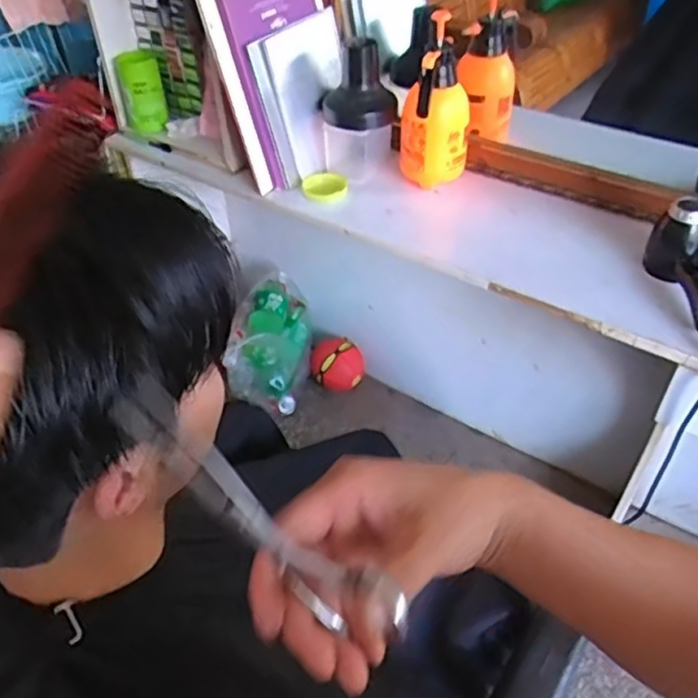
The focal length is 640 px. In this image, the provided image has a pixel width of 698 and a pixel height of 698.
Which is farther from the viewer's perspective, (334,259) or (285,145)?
(334,259)

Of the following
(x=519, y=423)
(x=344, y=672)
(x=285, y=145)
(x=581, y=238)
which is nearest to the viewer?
(x=344, y=672)

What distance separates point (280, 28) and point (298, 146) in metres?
0.219

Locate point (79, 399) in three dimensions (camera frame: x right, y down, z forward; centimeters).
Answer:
(-11.6, 2.2, 27.3)

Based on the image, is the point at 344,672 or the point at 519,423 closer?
the point at 344,672

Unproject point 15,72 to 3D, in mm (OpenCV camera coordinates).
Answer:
(-860, -711, 1653)

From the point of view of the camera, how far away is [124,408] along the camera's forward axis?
289 millimetres

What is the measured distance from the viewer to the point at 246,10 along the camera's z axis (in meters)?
1.200

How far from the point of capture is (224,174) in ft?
4.452

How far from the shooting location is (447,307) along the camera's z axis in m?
1.607

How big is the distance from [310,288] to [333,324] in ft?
0.415

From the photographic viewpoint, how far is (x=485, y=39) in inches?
51.07

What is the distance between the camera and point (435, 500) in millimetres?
286

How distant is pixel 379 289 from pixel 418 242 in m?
0.448

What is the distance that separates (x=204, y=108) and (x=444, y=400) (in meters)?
0.981

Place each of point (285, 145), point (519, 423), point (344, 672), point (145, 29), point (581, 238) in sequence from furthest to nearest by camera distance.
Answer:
point (519, 423)
point (145, 29)
point (285, 145)
point (581, 238)
point (344, 672)

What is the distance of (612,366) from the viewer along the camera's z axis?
143.1cm

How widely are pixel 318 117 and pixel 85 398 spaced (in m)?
1.166

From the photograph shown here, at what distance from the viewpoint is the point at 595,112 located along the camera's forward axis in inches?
62.19

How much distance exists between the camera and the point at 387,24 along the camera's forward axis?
147.9 cm

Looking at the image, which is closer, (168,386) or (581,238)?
(168,386)

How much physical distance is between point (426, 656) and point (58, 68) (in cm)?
180.5

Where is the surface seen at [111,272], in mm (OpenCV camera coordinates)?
(-108, -35, 290)
